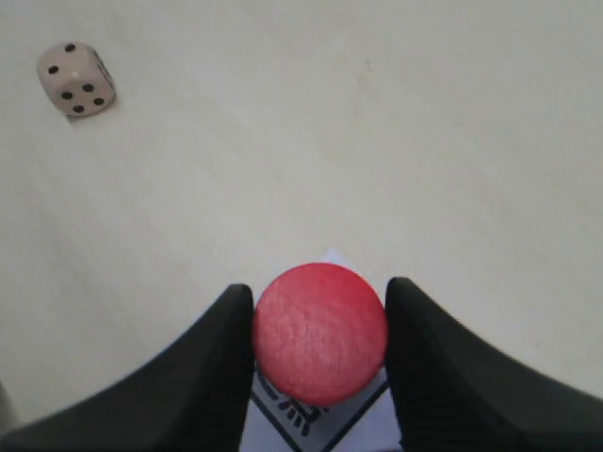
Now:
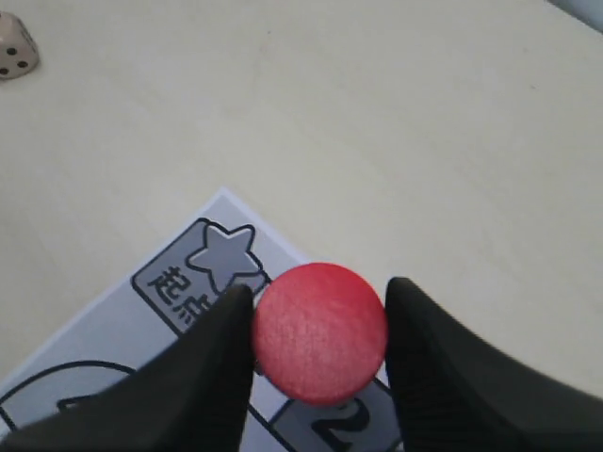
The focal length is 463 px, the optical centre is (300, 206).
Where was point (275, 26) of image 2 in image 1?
[374, 57]
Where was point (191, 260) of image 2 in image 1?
hidden
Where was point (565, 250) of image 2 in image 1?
out of view
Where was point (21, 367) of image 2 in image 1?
out of view
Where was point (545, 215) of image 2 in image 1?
out of view
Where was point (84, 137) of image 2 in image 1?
[164, 184]
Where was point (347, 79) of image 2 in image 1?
[463, 118]
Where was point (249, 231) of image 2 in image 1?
hidden
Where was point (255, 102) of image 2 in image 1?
[356, 144]
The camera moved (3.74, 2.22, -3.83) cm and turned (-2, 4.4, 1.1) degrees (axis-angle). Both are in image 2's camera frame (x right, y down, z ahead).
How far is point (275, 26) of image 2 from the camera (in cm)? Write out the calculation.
Same point in image 1: (374, 57)
Lens distortion: small
Corrected for the turn = (374, 57) rotated by (2, -4.4, -1.1) degrees = (336, 39)
Shift in x = 336 − 275 = 61 px
Pixels from centre = 336 − 300 = 36 px
Depth = (focal length × move right − pixels from centre × move ahead) / shift = (463 × 3.74 − 36 × (-3.83)) / 61 = (1731.62 − (-137.88)) / 61 = 1869.5 / 61 = 30.6 cm
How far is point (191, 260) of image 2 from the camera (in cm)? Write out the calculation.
Same point in image 1: hidden, so can't triangulate
Estimated depth ≈ 24.1 cm
